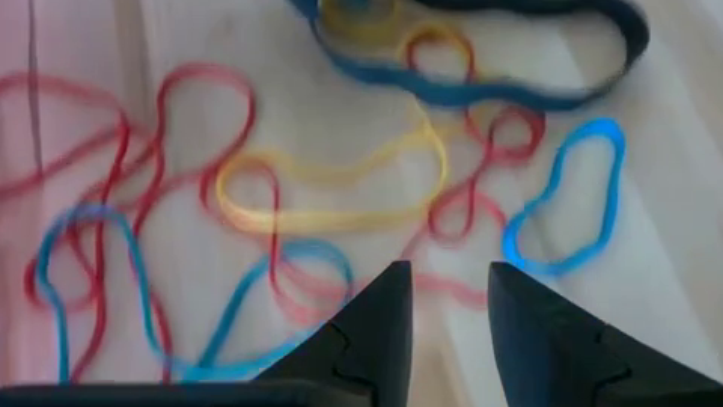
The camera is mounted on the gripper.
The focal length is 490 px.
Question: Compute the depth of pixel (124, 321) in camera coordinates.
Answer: Roughly 17.5 centimeters

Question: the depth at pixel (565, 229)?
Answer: Roughly 18.1 centimeters

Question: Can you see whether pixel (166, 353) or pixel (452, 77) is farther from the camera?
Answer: Pixel (452, 77)

